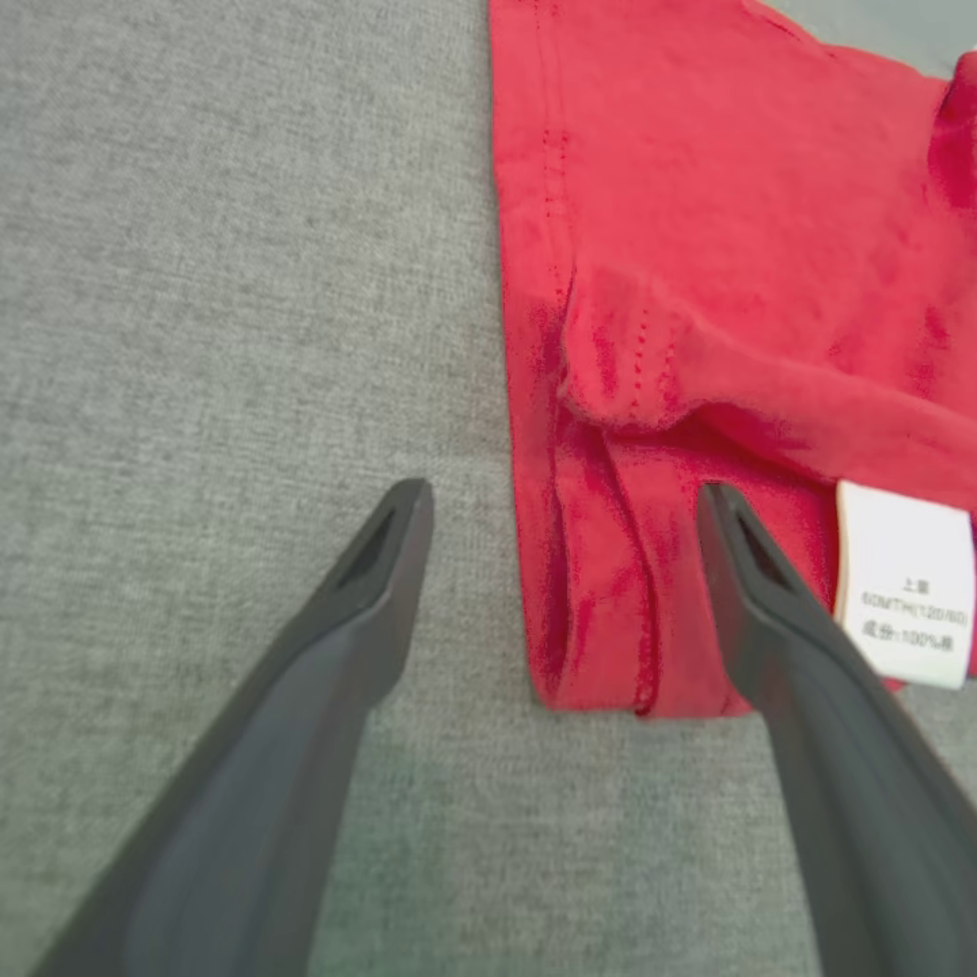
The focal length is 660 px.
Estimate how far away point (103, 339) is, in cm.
10.5
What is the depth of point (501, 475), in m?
0.12
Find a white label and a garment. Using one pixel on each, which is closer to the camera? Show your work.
White label: at (904, 595), depth ≈ 11.1 cm
Garment: at (879, 276), depth ≈ 17.4 cm
Compare the depths: 11.1 < 17.4
Closer to the camera: white label
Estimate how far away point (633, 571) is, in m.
0.11
